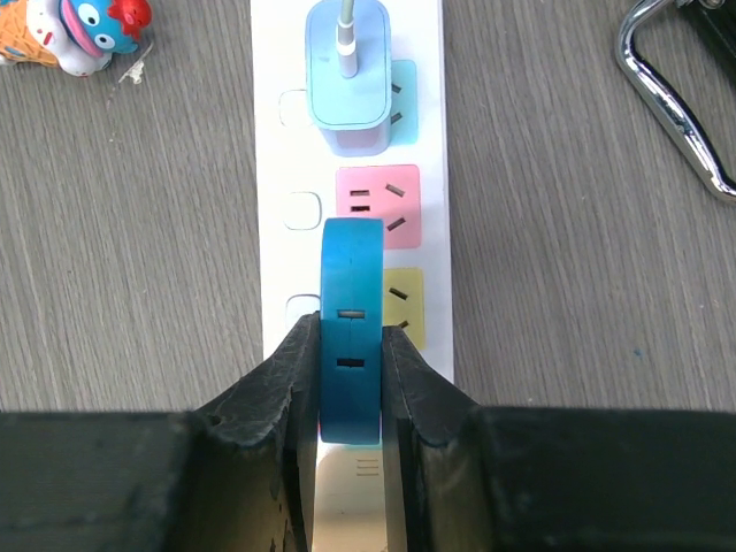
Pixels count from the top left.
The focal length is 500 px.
[request] Could you tell me how far apart pixel 22,77 and pixel 270,231 really are in inches? Just the number.
[reply] 5.9
[request] Of pixel 503,199 and pixel 246,438, which sits deeper in the scene?
[reply] pixel 503,199
[request] I'd like to know which is nearer the camera: pixel 114,323 or pixel 307,139.
[reply] pixel 307,139
[request] How long would a straight line from pixel 114,323 to pixel 307,139 be in inches? Just the number.
[reply] 5.1
